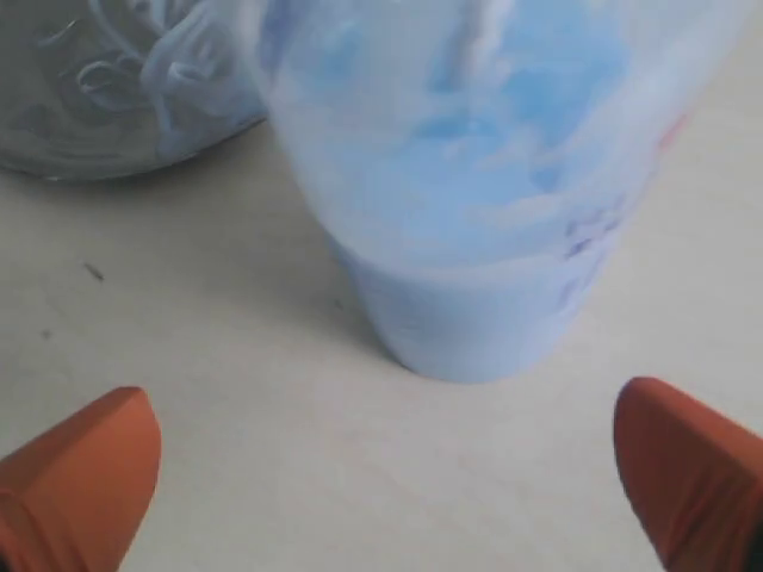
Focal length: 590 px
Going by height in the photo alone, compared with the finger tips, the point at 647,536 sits lower.
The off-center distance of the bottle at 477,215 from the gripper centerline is 0.015 metres to the right.
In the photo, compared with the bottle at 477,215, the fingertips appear lower.
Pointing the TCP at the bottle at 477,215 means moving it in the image up.
